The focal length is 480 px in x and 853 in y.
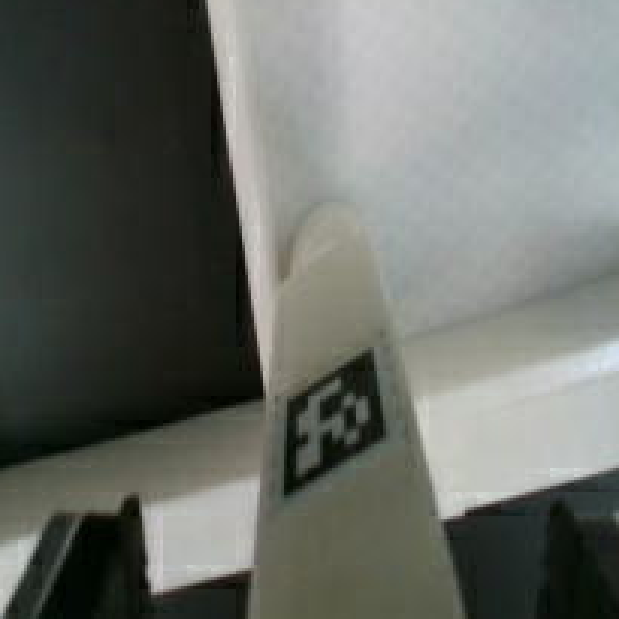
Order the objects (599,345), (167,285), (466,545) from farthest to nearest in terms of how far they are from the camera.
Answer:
(466,545) → (167,285) → (599,345)

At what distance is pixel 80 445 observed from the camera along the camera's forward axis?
19.3cm

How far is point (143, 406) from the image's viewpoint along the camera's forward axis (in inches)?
7.46

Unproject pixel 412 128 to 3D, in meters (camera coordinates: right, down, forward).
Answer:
(0.035, -0.035, 0.162)

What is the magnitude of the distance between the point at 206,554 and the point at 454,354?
95mm

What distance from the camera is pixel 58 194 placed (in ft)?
0.56

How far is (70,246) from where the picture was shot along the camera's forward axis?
0.17m

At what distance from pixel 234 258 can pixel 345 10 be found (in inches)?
2.48

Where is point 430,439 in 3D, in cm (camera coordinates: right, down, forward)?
(4.1, 2.5, 16.0)

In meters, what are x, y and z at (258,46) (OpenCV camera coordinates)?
(-0.017, -0.048, 0.155)

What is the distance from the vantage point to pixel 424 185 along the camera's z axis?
0.17 meters

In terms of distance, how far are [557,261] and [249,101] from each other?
0.12 meters

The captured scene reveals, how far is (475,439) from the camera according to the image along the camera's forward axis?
161 millimetres

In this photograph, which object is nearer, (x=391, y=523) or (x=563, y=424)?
(x=391, y=523)

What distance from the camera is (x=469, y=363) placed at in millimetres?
162

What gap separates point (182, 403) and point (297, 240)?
0.06 meters

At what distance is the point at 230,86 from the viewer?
0.431 feet

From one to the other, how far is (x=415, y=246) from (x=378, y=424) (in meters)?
0.09

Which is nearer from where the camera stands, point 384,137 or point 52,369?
point 384,137

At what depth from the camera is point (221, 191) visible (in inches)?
6.68

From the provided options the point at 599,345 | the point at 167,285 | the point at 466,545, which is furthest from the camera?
the point at 466,545

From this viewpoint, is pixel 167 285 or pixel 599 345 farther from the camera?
pixel 167 285

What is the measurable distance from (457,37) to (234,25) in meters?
0.07
